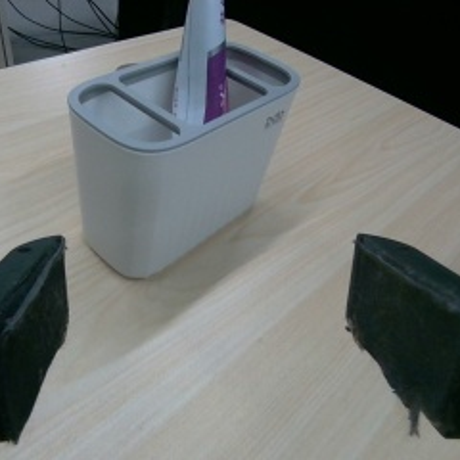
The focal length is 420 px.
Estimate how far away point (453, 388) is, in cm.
6.8
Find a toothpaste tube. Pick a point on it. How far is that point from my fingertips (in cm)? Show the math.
Where the fingertips would meet: pixel (211, 257), depth: about 11.4 cm
Toothpaste tube: pixel (200, 85), depth: about 26.4 cm
Forward = object depth - fingertip depth = 26.4 - 11.4 = 15.0 cm
Right of the fingertips: about 0.6 cm
Down from the fingertips: about -10.0 cm
Distance = sqrt(forward^2 + right^2 + down^2) = sqrt(15.0^2 + 0.6^2 + (-10.0)^2) = 18.0 cm
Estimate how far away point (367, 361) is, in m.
0.262
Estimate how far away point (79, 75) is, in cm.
47.9
